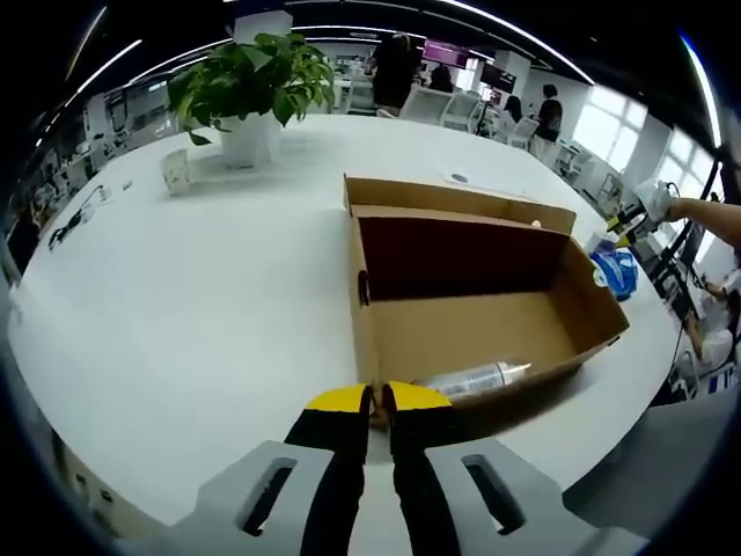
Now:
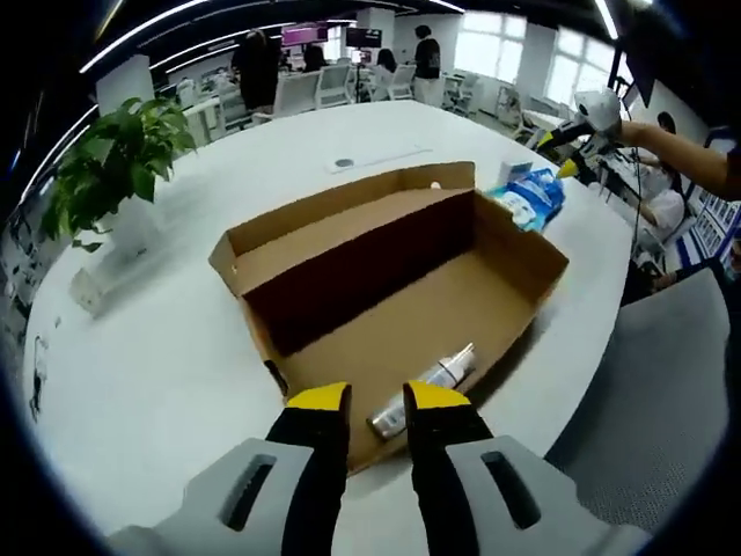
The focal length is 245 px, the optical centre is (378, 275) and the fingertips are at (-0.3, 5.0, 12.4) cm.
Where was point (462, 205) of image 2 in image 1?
[554, 247]
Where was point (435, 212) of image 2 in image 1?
[532, 240]
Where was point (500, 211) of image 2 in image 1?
[586, 262]
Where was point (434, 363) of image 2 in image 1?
[492, 363]
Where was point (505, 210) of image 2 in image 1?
[590, 262]
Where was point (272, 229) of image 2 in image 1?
[386, 196]
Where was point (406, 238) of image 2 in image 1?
[503, 248]
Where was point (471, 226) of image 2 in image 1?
[555, 272]
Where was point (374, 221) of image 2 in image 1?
[484, 220]
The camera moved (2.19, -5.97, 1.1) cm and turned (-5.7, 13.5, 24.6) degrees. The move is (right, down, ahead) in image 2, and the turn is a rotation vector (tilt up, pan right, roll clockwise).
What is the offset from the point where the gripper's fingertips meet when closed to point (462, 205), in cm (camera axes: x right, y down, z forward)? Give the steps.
In image 1: (554, 247)
Lens distortion: too large to triangulate
Depth ~ 28.4 cm
Right of the camera ~ 10.4 cm
Down from the camera ~ -8.6 cm
Offset = (right, down, depth) - fingertips = (10.4, -8.6, 28.4) - (-0.3, 5.0, 12.4) = (10.7, -13.6, 16.0) cm
Between the fingers? no
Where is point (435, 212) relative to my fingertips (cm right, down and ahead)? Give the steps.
In image 1: (532, 240)
Lens distortion: too large to triangulate
Depth ~ 26.1 cm
Right of the camera ~ 6.3 cm
Down from the camera ~ -6.9 cm
Offset = (right, down, depth) - fingertips = (6.3, -6.9, 26.1) - (-0.3, 5.0, 12.4) = (6.6, -11.9, 13.7) cm
Between the fingers? no
